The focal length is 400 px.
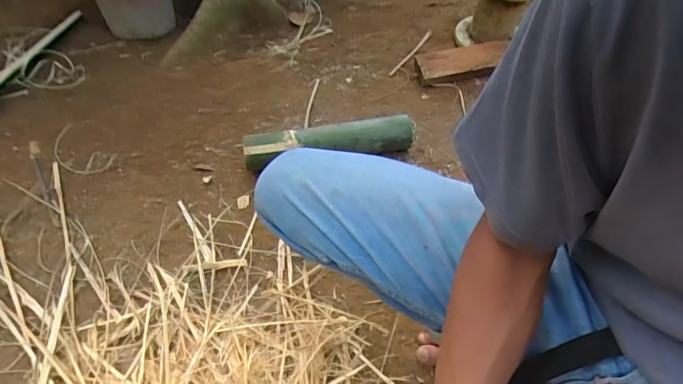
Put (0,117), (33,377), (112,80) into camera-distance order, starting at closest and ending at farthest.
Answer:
1. (33,377)
2. (0,117)
3. (112,80)

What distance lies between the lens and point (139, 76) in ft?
3.966

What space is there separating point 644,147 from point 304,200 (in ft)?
1.066

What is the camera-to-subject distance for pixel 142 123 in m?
1.067

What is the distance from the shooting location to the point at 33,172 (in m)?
0.914

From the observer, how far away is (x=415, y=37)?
52.54 inches

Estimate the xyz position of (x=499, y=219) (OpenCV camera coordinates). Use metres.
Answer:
(0.128, 0.022, 0.327)

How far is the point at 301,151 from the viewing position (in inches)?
20.25

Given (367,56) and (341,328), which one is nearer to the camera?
(341,328)

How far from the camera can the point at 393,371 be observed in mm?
645

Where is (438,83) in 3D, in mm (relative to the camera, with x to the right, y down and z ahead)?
(267, -298, 1115)

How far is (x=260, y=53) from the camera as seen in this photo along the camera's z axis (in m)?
1.326

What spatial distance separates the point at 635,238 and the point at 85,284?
0.815m

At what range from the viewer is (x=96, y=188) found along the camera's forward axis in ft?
2.924

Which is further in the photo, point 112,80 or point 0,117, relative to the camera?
point 112,80

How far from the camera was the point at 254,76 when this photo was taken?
3.924 feet

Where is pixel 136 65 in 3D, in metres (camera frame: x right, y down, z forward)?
(-0.627, -0.388, 1.238)

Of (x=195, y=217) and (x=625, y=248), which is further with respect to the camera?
(x=195, y=217)

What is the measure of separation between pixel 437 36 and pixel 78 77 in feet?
3.494

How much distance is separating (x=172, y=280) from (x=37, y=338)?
22.3 cm

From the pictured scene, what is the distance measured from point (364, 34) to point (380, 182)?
41.50 inches

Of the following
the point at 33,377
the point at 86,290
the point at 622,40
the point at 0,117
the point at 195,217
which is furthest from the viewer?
the point at 0,117

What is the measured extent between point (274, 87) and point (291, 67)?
113 millimetres
